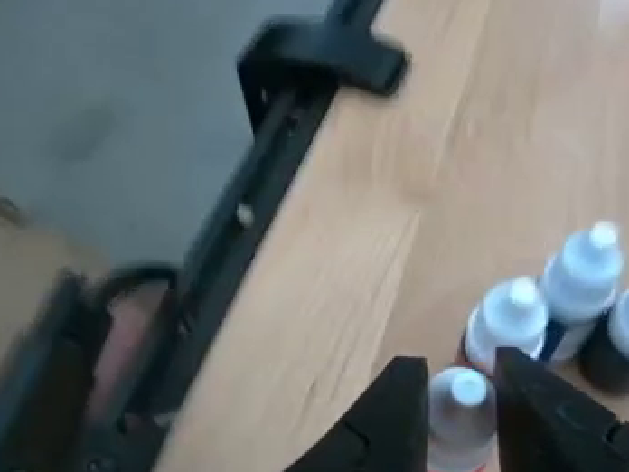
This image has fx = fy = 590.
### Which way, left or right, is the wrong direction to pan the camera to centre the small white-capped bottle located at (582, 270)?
left

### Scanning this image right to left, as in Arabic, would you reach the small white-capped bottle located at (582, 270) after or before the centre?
before

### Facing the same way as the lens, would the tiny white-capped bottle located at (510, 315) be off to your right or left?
right

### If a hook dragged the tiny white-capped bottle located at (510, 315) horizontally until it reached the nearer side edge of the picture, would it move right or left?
right

